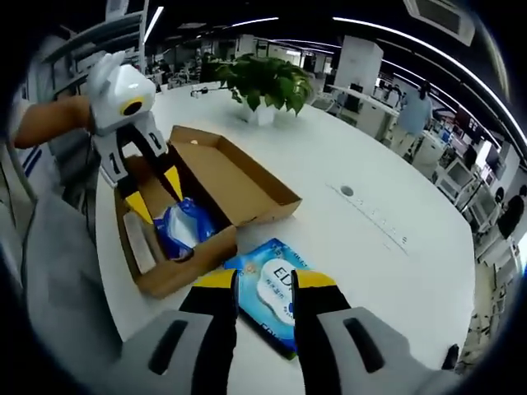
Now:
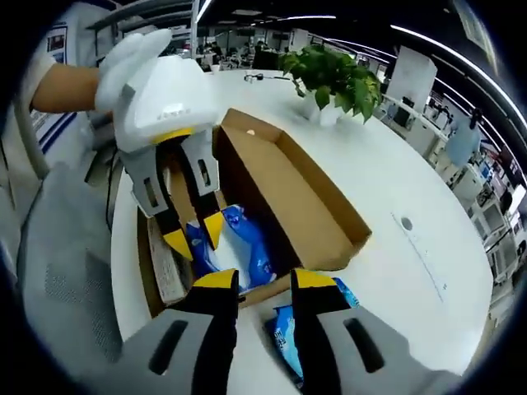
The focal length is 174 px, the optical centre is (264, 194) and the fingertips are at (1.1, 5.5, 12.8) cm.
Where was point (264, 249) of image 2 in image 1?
[210, 222]
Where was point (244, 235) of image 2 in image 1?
[193, 214]
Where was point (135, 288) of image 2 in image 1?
[121, 274]
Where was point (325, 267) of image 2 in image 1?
[248, 221]
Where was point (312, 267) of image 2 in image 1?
[239, 224]
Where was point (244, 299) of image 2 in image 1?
[195, 253]
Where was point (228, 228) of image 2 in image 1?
[181, 212]
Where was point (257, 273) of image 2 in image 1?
[206, 239]
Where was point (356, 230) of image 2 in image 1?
[286, 198]
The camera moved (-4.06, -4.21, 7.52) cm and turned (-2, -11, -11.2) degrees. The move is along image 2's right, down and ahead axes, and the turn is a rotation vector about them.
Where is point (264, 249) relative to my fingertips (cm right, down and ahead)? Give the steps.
Match in image 1: (210, 222)
Lens distortion: small
With the camera's turn undone = (210, 222) rotated by (2, 11, 11.2) degrees = (241, 207)
Parallax in y = 207 - 249 = -42 px
Pixels from centre = 207 - 194 = 13 px
Depth = (focal length * move down - pixels from centre * move ahead) / parallax = (174 * (-4.21) - 13 * 7.52) / (-42) = (-732.54 - 97.76) / (-42) = -830.3 / (-42) = 19.8 cm
Right of the camera: about 0.0 cm
Down from the camera: about 6.5 cm
From the fingertips = (right, down, depth) - fingertips = (0.0, 6.5, 19.8) - (1.1, 5.5, 12.8) = (-1.1, 1.0, 7.0) cm
Is that point where the fingertips would close? no
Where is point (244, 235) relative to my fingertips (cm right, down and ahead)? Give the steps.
Match in image 1: (193, 214)
Lens distortion: small
With the camera's turn undone = (193, 214) rotated by (2, 11, 11.2) degrees = (228, 197)
Parallax in y = 197 - 235 = -38 px
Pixels from centre = 197 - 194 = 3 px
Depth = (focal length * move down - pixels from centre * move ahead) / parallax = (174 * (-4.21) - 3 * 7.52) / (-38) = (-732.54 - 22.56) / (-38) = -755.1 / (-38) = 19.9 cm
Right of the camera: about -2.3 cm
Down from the camera: about 4.9 cm
From the fingertips = (right, down, depth) - fingertips = (-2.3, 4.9, 19.9) - (1.1, 5.5, 12.8) = (-3.4, -0.6, 7.1) cm
Is that point where the fingertips would close? no
